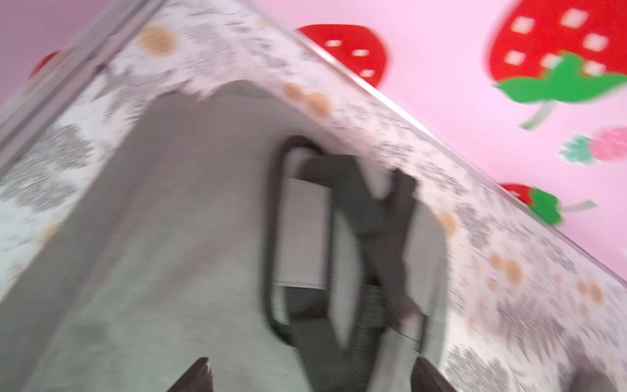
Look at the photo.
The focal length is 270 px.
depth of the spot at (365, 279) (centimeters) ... 24.2
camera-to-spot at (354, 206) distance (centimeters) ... 23.9
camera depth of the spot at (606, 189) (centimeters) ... 40.5
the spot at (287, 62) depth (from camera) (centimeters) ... 38.9
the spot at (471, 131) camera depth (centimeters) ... 42.9
